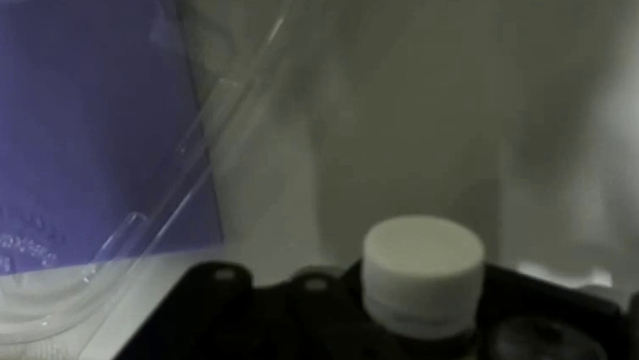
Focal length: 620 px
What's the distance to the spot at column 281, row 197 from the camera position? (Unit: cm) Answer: 17.7 cm.
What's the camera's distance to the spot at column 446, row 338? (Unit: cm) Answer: 12.6 cm.
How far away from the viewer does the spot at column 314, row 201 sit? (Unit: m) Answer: 0.175 m.
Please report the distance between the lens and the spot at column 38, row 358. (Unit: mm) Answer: 204 mm.
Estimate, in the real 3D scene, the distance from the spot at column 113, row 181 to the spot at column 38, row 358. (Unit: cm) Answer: 7.0 cm.
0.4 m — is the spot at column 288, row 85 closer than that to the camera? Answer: Yes.
